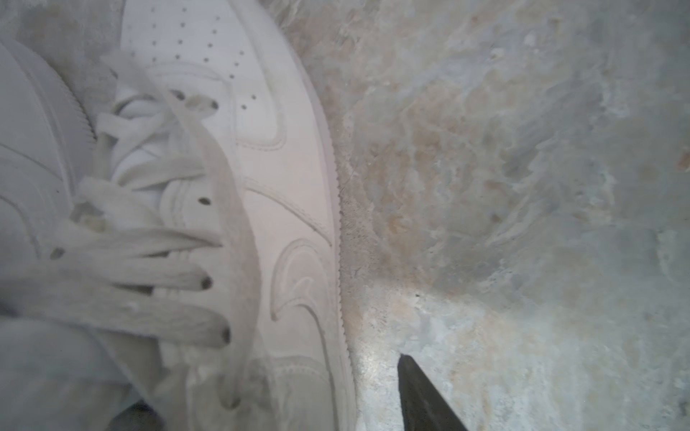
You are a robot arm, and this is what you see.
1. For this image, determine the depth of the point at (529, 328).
Roughly 5.5 inches.
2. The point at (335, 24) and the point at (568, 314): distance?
Roughly 8.2 inches.
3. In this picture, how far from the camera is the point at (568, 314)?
Roughly 5.3 inches.
